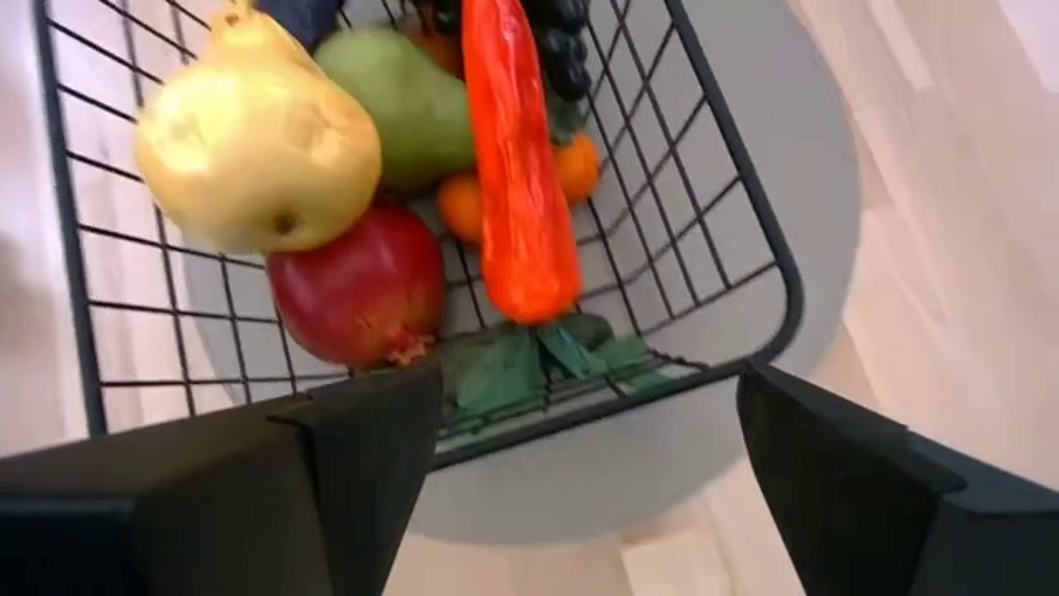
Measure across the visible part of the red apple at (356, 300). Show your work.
True size ≈ 7.7 cm
Edges: (292, 335), (442, 254)
Size in pixels = √((442 − 292)² + (335 − 254)²) = 170 px
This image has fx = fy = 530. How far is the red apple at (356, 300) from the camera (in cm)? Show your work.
Distance = focal length × true size / size in pixels = 530 × 7.7 / 170 = 24.0 cm
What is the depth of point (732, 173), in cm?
29.3
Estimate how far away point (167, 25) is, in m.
0.35
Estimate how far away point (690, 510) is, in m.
0.27
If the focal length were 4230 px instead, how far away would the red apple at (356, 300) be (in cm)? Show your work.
Distance = focal length × true size / size in pixels = 4230 × 7.7 / 170 = 191.6 cm
